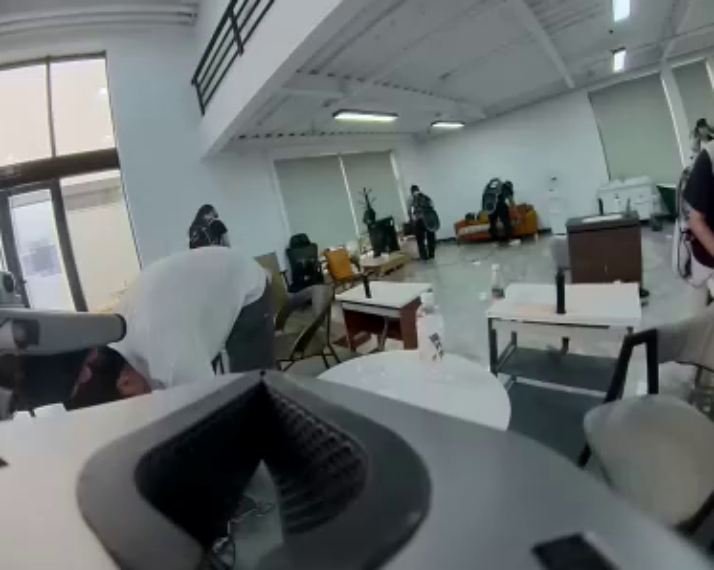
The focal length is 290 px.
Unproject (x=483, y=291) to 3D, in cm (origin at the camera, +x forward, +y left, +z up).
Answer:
(395.2, -167.6, -11.6)

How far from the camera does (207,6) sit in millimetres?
2667

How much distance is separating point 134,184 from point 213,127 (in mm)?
1445

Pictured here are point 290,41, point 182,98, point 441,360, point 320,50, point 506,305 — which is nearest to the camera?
point 441,360

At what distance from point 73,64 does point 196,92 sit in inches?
85.22

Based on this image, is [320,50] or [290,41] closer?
[290,41]

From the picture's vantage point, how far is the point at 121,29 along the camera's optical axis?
2389mm

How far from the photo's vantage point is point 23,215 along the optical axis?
84.12 inches

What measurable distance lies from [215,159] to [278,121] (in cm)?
117.2

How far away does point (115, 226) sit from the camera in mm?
3079

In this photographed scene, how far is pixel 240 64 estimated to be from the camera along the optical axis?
223.9 centimetres

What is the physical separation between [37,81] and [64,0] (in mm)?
1331

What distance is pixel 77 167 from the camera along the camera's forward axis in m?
2.562

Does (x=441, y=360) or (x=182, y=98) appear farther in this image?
(x=182, y=98)

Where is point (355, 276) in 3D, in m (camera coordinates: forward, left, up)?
(4.677, 0.026, 0.133)

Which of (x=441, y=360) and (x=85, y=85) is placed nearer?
(x=441, y=360)

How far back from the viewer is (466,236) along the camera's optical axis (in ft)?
21.824

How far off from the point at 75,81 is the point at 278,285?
15.457 feet

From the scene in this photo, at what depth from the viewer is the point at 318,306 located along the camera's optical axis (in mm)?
1791

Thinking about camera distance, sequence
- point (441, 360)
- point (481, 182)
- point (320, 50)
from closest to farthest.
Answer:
point (441, 360) < point (320, 50) < point (481, 182)

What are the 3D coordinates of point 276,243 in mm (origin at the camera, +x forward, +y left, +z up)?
(4599, 1303, 665)

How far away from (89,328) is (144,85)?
4.999 m

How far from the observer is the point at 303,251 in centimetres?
455.1
